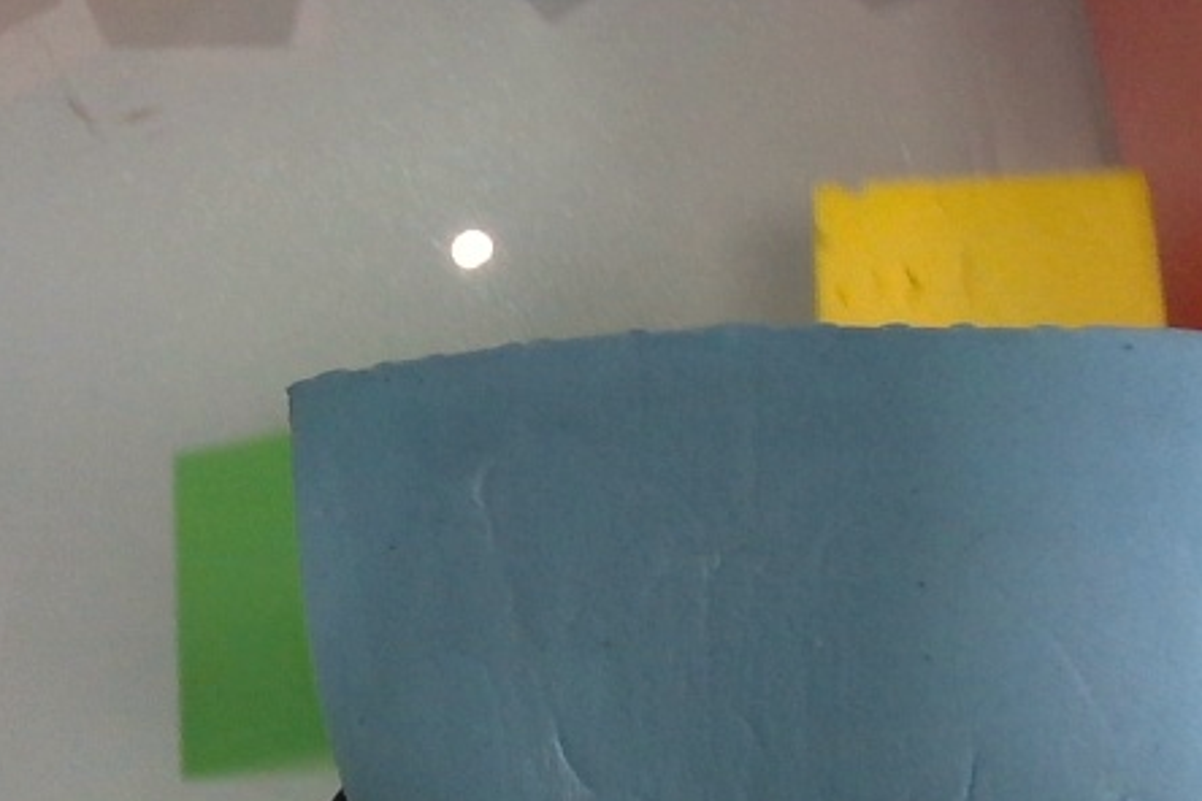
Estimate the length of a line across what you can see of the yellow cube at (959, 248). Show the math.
True size ~ 5.9 cm
Endpoints: (818, 248), (1154, 248)
Size in pixels = 1154 - 818 = 336 px
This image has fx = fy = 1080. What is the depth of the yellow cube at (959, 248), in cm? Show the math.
Depth = focal length * true size / size in pixels = 1080 * 5.9 / 336 = 19.0 cm
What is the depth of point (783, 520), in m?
0.064
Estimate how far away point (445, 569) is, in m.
0.068
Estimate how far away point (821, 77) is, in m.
0.288
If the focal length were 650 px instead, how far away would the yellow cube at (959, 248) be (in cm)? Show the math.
Depth = focal length * true size / size in pixels = 650 * 5.9 / 336 = 11.4 cm
